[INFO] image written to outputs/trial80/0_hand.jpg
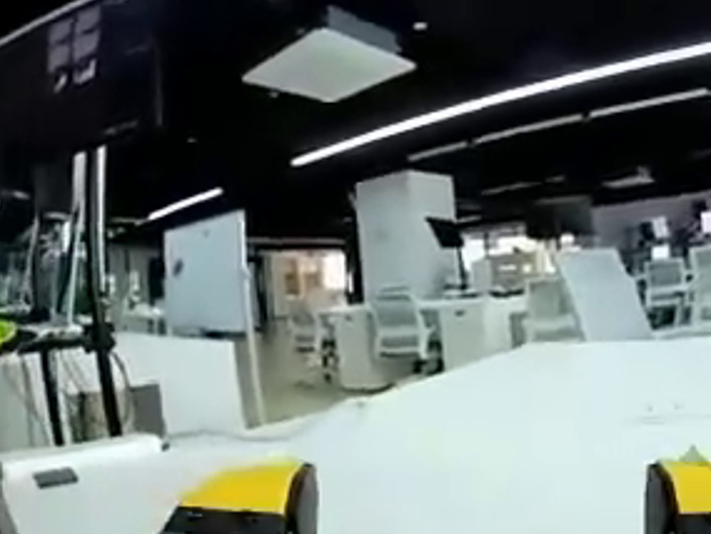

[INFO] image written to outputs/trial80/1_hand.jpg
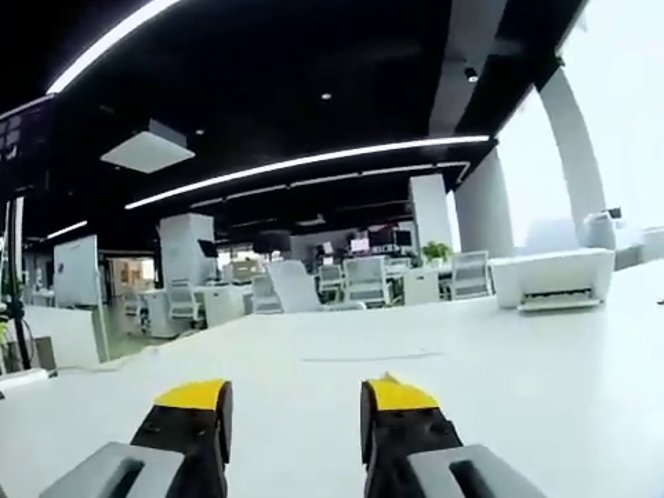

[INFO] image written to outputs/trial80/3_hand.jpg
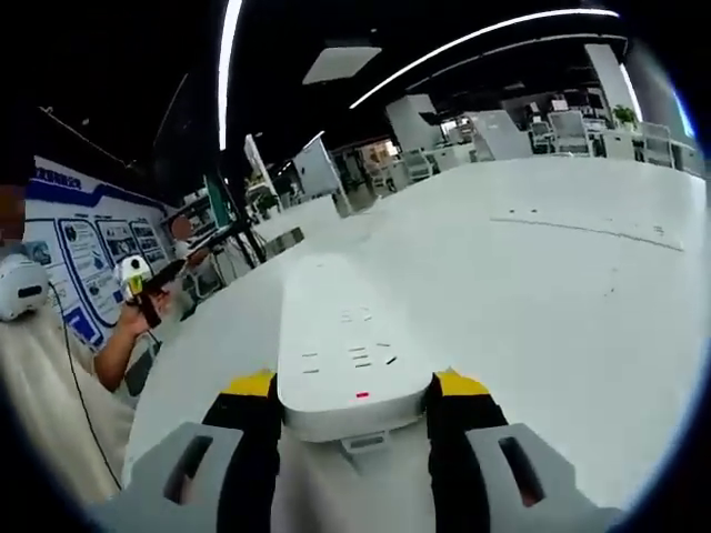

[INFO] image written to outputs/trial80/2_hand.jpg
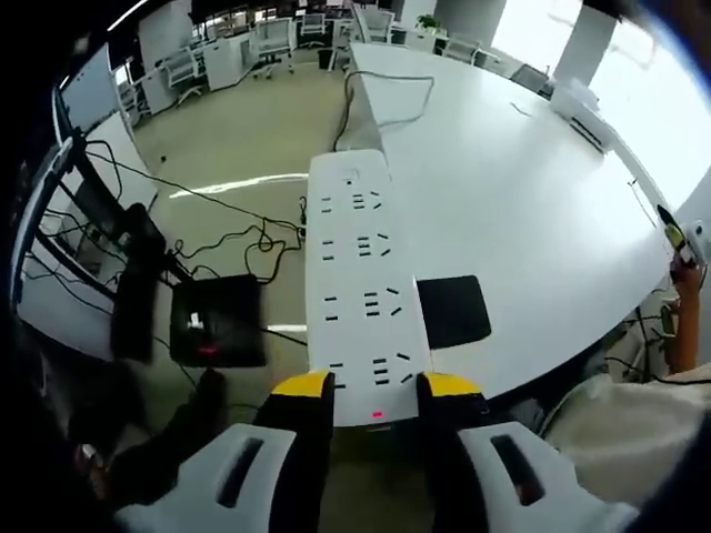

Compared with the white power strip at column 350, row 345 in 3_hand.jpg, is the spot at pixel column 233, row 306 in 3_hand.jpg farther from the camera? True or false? True.
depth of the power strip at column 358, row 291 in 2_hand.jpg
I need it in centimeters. 15 centimetres.
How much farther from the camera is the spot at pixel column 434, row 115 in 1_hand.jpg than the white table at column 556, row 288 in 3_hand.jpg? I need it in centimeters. 335 centimetres.
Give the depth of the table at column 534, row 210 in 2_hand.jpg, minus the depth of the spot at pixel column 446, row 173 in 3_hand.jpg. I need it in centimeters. -54 centimetres.
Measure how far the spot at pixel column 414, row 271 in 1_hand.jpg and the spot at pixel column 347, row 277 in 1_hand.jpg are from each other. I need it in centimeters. 76 centimetres.
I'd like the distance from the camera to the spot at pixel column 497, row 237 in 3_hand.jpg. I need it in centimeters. 24 centimetres.
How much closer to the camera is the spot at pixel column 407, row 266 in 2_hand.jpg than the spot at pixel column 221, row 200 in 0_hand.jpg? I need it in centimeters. 505 centimetres.
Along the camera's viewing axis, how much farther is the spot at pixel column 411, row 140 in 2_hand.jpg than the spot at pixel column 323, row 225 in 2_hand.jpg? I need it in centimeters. 9 centimetres.
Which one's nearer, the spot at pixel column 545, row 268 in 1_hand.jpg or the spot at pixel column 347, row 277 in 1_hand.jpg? The spot at pixel column 545, row 268 in 1_hand.jpg.
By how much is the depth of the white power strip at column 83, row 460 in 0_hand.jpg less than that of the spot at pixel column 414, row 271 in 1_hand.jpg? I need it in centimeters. 259 centimetres.
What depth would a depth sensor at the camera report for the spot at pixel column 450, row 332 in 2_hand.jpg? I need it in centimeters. 15 centimetres.
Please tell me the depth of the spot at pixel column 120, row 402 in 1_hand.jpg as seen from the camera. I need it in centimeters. 32 centimetres.
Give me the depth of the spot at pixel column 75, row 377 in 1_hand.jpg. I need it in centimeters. 38 centimetres.
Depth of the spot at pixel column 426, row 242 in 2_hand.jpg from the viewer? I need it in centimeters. 19 centimetres.
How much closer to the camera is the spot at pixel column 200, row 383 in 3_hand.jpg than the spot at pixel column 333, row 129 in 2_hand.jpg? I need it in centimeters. 132 centimetres.
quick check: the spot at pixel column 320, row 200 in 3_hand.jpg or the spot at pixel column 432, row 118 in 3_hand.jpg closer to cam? The spot at pixel column 320, row 200 in 3_hand.jpg.
